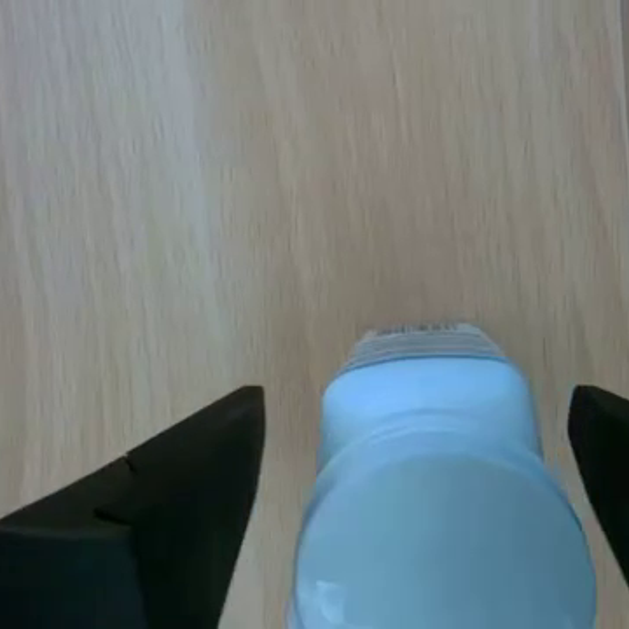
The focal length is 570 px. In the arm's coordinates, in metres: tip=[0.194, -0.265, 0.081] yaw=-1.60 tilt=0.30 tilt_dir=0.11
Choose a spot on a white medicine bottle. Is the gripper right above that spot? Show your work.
White medicine bottle: pixel (428, 490)
Where the gripper would land: (415, 417)
Gap right in the image ≈ 0.000 m
Gap up in the image ≈ -0.001 m
Image right, in the arm's axes = (cos(yaw), sin(yaw)) = (cos(-1.60), sin(-1.60)) = (-0.029, -1.000)
Image up, in the arm's axes = (-sin(yaw), cos(yaw)) = (1.000, -0.029)
Move = gap right * image right + gap up * image up = 0.000 * (-0.029, -1.000) + (-0.001) * (1.000, -0.029) = (-0.001, 0.000) m
Goal = tip + move = (0.194, -0.265) + (-0.001, 0.000) = (0.193, -0.265) m
Length of the move = sqrt((-0.001)^2 + 0.000^2) = 0.001 m
Lined up (within 0.02 m)? 0.001 < 0.02, so yes
